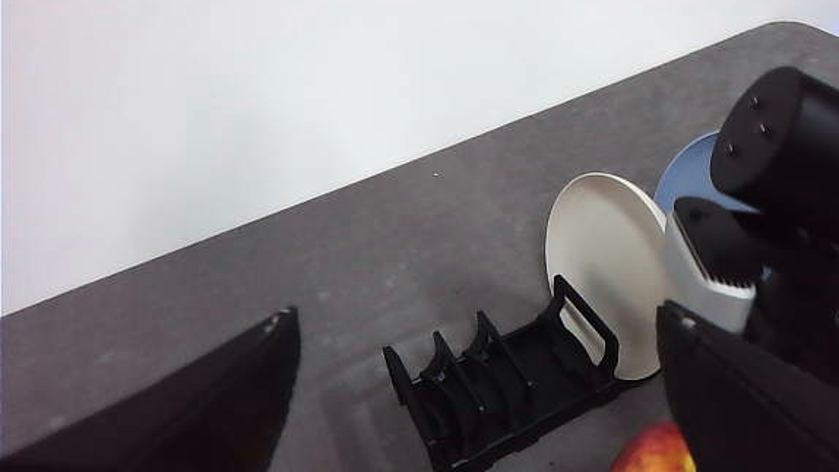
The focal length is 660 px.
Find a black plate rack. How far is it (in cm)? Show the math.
Position in the image: (483, 404)
Opposite edges: (481, 312), (538, 435)
Size in the image = √((538 − 481)² + (435 − 312)²) = 136 px
True size ≈ 12.7 cm
Distance from the camera = focal length × true size ÷ size in the image = 660 × 12.7 ÷ 136 = 61.6 cm
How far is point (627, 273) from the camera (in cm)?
65.3
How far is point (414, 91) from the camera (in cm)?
95.8
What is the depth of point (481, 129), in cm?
105.3
